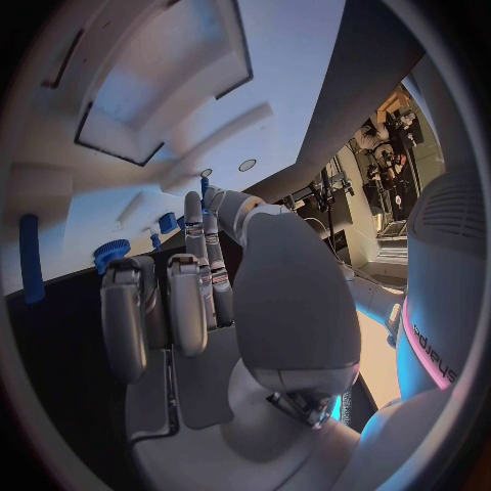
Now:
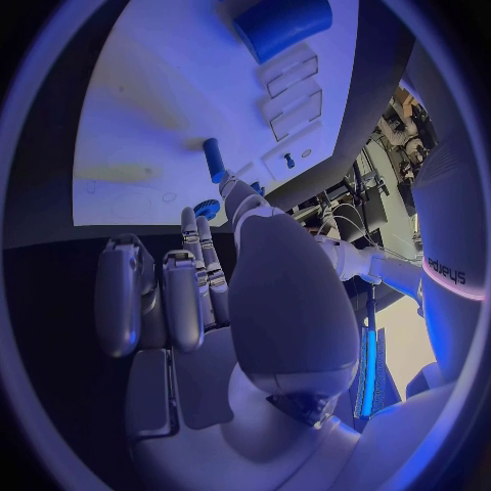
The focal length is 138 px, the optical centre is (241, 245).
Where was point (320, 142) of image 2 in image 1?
[274, 147]
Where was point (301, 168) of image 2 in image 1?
[246, 183]
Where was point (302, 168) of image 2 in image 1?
[248, 182]
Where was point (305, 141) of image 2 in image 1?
[239, 147]
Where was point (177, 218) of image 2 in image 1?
[83, 265]
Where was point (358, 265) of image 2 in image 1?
hidden
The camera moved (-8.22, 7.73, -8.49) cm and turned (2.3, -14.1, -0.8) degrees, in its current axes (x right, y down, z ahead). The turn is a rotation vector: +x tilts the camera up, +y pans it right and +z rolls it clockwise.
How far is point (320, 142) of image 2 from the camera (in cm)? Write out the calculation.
In image 1: (274, 147)
Lens distortion: too large to triangulate
Depth by eye ≈ 21.7 cm
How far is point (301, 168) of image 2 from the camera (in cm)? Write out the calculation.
In image 1: (246, 183)
Lens distortion: too large to triangulate
Depth by eye ≈ 29.2 cm
